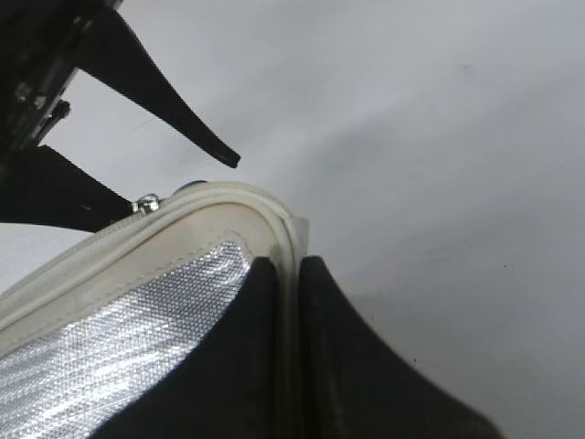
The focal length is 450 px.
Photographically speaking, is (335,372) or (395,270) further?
(395,270)

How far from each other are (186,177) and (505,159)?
0.611 ft

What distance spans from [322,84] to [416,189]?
9.4cm

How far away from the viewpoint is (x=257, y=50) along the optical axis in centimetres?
31.1

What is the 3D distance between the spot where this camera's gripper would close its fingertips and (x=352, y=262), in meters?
0.111

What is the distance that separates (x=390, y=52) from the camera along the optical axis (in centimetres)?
27.1

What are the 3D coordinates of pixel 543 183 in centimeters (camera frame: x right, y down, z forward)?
(11.6, -0.9, 21.1)

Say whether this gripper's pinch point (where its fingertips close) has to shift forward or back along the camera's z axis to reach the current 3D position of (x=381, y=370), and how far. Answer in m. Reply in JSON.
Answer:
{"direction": "back", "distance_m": 0.050}

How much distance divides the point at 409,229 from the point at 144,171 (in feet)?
0.592

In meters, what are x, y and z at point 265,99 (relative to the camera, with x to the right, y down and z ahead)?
(-0.019, -0.067, 0.291)

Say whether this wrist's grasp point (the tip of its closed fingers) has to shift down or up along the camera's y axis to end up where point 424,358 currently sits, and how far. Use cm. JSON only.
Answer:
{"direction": "down", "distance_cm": 4.3}

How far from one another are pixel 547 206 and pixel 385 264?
0.078m

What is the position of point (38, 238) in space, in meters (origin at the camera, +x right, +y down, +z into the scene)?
(-0.178, 0.025, 0.314)

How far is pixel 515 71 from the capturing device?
0.783 ft

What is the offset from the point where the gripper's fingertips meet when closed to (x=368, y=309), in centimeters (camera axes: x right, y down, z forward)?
(3.7, 2.6, 9.5)

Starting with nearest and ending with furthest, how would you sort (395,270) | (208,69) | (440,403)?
1. (440,403)
2. (395,270)
3. (208,69)

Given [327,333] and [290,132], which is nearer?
[327,333]

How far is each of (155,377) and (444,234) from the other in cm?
14.3

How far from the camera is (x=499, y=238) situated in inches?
8.21

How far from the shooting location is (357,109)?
0.864 ft

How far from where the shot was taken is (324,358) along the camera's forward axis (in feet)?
0.246

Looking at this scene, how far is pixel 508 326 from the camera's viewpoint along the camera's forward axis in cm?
19.3

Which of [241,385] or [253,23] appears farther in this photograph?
[253,23]

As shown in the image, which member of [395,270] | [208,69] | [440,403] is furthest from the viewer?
[208,69]

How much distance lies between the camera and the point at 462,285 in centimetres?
20.6

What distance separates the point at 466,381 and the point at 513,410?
19 millimetres

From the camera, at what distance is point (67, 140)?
13.60 inches
